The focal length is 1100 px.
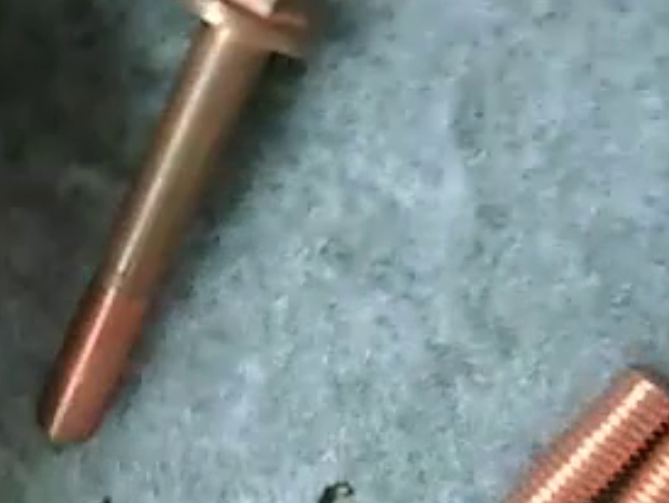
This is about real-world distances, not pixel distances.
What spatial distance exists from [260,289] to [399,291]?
0.020 meters

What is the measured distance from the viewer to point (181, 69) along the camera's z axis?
5.84 inches

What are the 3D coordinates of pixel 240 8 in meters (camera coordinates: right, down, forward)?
(-0.012, -0.030, 0.141)

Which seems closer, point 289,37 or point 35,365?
point 289,37

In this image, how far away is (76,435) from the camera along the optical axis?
0.164 m

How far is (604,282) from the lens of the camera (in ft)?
0.522

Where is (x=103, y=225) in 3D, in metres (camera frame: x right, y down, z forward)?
(-0.034, -0.004, 0.162)

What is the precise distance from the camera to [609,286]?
0.159 meters

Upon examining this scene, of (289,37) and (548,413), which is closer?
(289,37)

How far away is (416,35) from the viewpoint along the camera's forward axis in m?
0.154

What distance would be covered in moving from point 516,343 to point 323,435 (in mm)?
31

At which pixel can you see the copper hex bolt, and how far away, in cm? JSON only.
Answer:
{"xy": [169, 179], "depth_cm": 15.1}

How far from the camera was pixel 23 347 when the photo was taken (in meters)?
0.168

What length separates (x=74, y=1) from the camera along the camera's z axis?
15.6 centimetres

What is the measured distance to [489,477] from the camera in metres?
0.167

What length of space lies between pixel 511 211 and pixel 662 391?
0.104 feet

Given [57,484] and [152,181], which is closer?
[152,181]
